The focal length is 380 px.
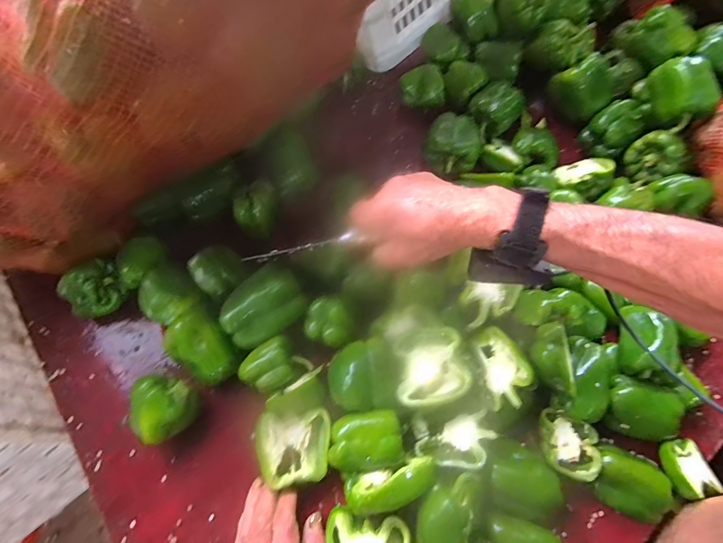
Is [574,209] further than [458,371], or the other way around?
[458,371]

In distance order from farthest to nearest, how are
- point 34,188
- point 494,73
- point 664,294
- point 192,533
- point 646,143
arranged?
1. point 494,73
2. point 646,143
3. point 192,533
4. point 34,188
5. point 664,294

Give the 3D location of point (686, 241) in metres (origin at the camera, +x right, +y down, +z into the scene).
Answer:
(0.216, -0.020, 0.253)

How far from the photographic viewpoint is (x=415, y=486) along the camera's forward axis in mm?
384

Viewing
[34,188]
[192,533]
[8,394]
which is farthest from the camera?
[8,394]

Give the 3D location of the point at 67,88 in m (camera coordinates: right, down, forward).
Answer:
(-0.237, -0.148, 0.308)

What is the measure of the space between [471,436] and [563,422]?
109 millimetres

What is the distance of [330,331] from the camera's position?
455 millimetres

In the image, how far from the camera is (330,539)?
1.258 feet

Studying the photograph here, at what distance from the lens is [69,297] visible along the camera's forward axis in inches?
19.24

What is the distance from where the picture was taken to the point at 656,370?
17.26 inches

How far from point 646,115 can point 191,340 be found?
71.2 cm

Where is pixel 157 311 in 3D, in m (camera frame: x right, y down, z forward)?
(-0.262, 0.051, 0.490)

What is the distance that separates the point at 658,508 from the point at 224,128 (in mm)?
609

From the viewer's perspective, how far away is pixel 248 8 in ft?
1.137

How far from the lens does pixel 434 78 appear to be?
0.619 m

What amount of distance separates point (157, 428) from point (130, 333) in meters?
0.152

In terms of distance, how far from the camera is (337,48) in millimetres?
421

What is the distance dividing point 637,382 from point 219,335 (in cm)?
50.4

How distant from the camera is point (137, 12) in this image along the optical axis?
301 mm

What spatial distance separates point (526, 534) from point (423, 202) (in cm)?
35.4

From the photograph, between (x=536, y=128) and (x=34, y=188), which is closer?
(x=34, y=188)

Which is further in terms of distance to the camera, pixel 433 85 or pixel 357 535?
pixel 433 85
